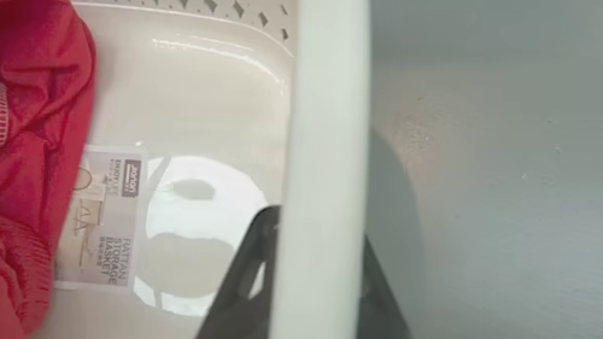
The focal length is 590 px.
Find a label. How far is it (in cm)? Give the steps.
Pixel: (94, 256)
Edge pixels: (91, 287), (113, 149)
Span in the image = √((113 − 91)² + (287 − 149)²) = 140 px
Actual span ≈ 5.9 cm
Distance = focal length × actual span / span in the image = 590 × 5.9 / 140 = 24.9 cm
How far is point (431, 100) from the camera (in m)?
0.24
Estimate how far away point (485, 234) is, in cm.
23.1
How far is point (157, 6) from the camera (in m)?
0.25
